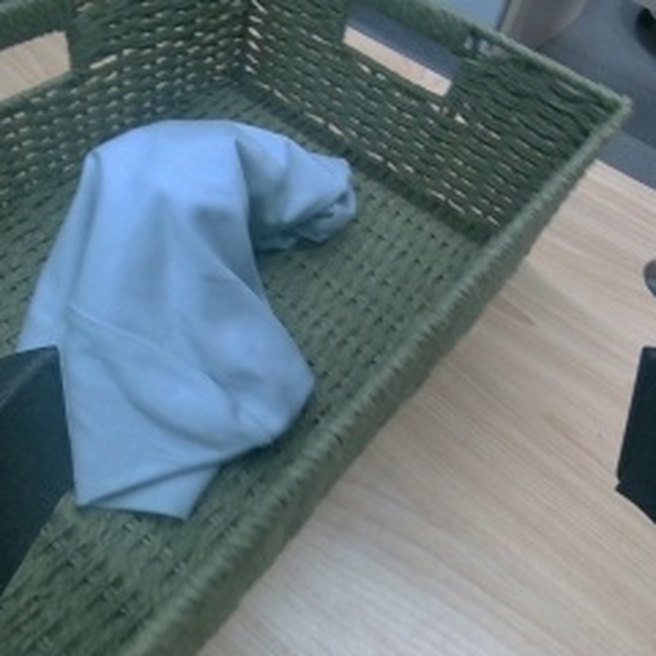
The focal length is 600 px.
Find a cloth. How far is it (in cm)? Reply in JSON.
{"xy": [206, 192], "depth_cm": 26.1}
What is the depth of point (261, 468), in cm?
28.2
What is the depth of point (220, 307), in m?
0.269
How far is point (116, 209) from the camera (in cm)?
25.5
